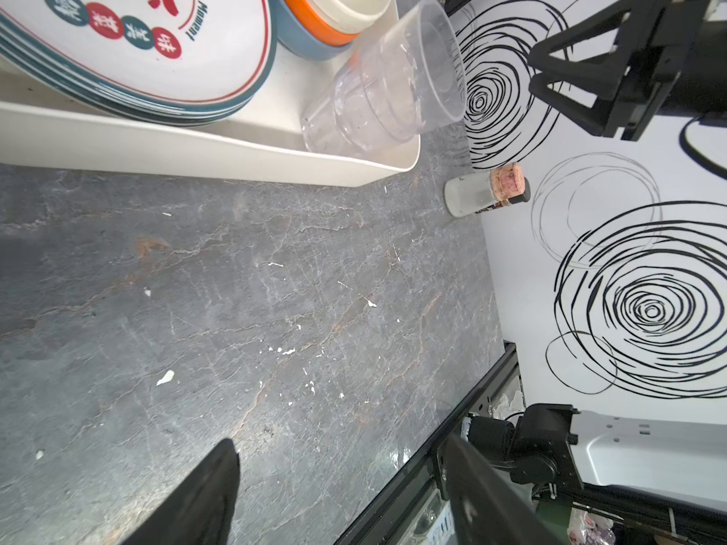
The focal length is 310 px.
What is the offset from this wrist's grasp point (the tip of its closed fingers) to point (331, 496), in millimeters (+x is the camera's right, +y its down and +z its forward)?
(-24, 145, 190)

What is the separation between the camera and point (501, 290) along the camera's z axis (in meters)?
0.720

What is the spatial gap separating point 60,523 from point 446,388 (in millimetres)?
429

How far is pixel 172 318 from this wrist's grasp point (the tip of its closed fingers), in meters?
0.167

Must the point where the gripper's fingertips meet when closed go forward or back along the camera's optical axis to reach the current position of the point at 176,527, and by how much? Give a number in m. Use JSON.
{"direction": "back", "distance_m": 0.035}

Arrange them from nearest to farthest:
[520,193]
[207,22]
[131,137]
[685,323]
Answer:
[131,137]
[207,22]
[520,193]
[685,323]

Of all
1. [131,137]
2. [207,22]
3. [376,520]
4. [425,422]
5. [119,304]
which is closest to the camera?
[131,137]

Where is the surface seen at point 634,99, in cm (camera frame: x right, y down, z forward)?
(20.5, -12.3, 24.9)

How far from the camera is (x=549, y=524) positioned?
2.136 ft

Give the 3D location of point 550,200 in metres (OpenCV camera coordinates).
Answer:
(0.375, -0.135, 0.647)

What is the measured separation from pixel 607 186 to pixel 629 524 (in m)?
0.596

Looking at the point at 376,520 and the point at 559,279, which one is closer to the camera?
the point at 376,520

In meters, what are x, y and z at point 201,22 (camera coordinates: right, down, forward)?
(-0.118, -0.169, 0.216)

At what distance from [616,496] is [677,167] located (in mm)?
577

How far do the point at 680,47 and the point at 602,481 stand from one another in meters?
0.383

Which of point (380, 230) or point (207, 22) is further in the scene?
point (380, 230)

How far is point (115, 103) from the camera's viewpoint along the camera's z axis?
0.530 feet

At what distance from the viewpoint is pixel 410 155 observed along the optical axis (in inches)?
13.09

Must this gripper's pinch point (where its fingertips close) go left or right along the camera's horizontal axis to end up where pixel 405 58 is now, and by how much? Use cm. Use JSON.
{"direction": "right", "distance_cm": 3.7}

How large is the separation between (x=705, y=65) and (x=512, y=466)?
411mm

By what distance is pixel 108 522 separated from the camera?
0.532 feet

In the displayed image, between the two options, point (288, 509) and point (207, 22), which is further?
point (288, 509)

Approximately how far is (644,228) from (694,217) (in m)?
0.059

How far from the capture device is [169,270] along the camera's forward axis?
20.4 centimetres

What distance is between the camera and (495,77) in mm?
683

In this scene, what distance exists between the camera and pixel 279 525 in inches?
9.44

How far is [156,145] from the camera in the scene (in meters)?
0.153
